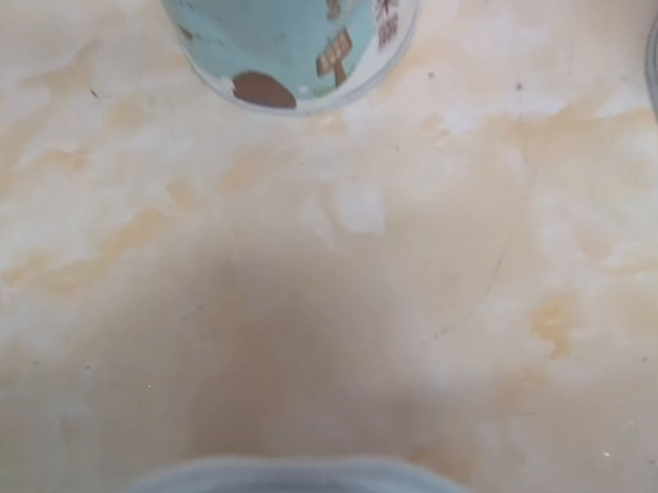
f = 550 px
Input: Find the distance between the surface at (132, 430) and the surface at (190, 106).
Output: Straight line: 9 centimeters.
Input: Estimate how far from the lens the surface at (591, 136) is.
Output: About 16 centimeters from the camera.
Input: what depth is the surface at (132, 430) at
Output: The surface at (132, 430) sits about 14 centimeters away.
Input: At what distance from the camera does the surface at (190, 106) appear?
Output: Maybe 16 centimeters.
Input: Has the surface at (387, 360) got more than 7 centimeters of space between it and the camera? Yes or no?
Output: yes
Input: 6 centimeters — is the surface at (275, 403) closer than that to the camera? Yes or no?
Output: no
